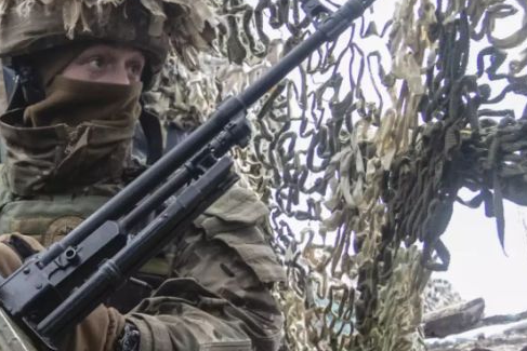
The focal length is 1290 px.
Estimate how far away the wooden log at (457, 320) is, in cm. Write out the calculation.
Edge pixels: (423, 328), (484, 310)
Physical size ≈ 29.4 cm
Size in the image = √((484 - 423)² + (328 - 310)²) = 64 px
Distance = focal length × physical size / size in the image = 1290 × 29.4 / 64 = 592.6 cm
